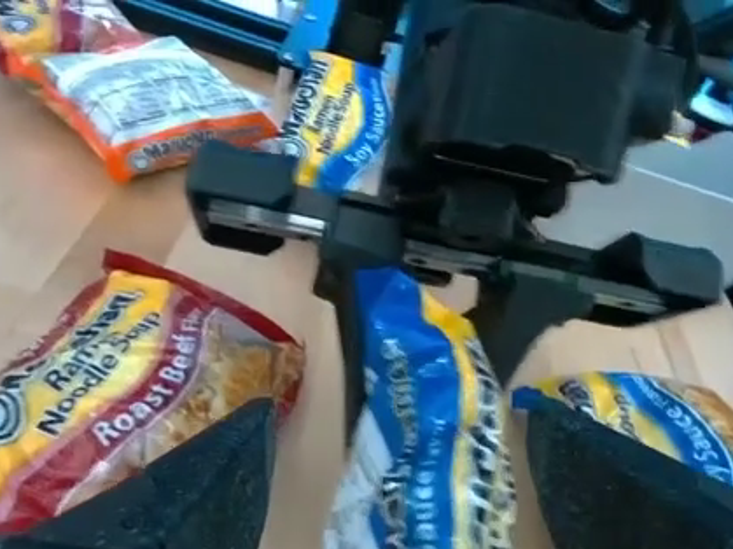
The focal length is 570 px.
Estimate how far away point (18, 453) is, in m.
0.20
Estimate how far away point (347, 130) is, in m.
0.35
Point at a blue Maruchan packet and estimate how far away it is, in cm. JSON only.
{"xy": [424, 500], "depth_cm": 13.1}
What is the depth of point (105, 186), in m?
0.34
